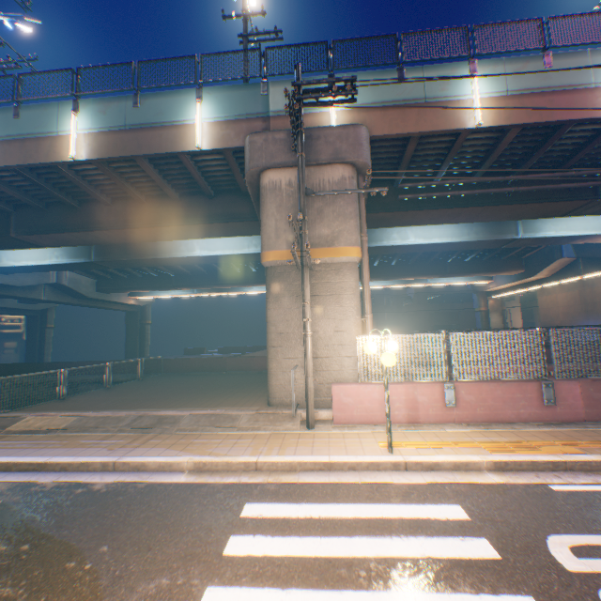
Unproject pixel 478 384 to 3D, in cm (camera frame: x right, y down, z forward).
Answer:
(445, 210, 752)

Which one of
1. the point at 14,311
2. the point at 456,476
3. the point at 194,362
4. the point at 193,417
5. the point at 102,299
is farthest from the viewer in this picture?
the point at 14,311

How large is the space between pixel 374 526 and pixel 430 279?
34.6m

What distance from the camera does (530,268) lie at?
28188 millimetres

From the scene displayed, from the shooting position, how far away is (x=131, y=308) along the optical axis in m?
40.5

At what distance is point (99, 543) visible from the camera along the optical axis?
3826 mm

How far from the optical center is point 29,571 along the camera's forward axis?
339 centimetres

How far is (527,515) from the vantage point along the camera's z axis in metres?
4.11

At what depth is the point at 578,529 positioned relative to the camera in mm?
3787

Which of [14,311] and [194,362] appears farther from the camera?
[14,311]

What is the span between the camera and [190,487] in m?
5.17

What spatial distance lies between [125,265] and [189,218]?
10415 millimetres

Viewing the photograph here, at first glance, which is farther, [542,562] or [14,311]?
[14,311]

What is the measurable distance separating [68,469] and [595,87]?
18.7m

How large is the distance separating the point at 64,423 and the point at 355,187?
11.1 m

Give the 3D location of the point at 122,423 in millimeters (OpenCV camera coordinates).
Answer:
(-4812, 3339, 8125)

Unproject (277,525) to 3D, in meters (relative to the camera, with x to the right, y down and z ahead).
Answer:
(-0.31, 3.04, 4.06)

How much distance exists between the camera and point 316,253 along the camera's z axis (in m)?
9.70

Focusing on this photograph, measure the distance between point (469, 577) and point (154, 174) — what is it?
48.6ft

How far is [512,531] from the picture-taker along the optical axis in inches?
149

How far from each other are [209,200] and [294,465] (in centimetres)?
1284

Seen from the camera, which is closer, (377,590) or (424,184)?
(377,590)

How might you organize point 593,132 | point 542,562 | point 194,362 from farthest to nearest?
point 194,362, point 593,132, point 542,562
